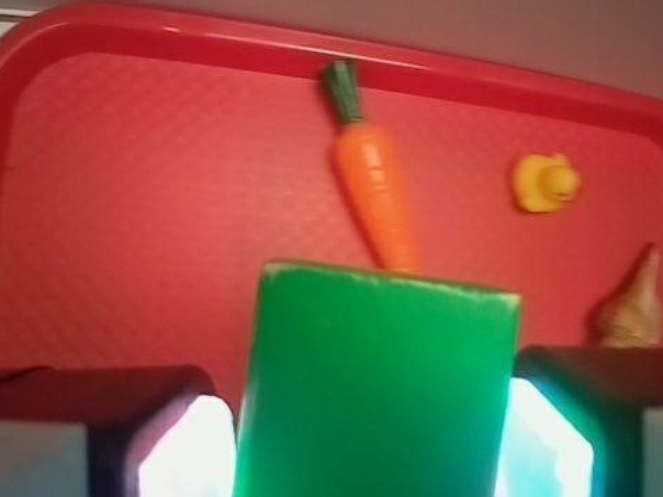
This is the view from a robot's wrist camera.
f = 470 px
The carrot seen at (374, 181) is how far from the camera? Use a full sentence.
The carrot seen at (374, 181) sits 23.0 centimeters from the camera.

Depth to the duck seen at (544, 184), please. Use a full sentence.
The duck seen at (544, 184) has a depth from the camera of 25.4 centimeters.

How wide must the gripper open to fit around the duck seen at (544, 184)? Use a full sentence.
The duck seen at (544, 184) measures 3.5 centimeters across.

Estimate depth: the shell seen at (631, 303). Use a full sentence.
The camera depth at the shell seen at (631, 303) is 25.9 centimeters.

What's the length of the vector from the carrot seen at (374, 181) to the tray seen at (0, 110)? Use a full sentence.
The 3D distance between the carrot seen at (374, 181) and the tray seen at (0, 110) comes to 18.2 centimeters.

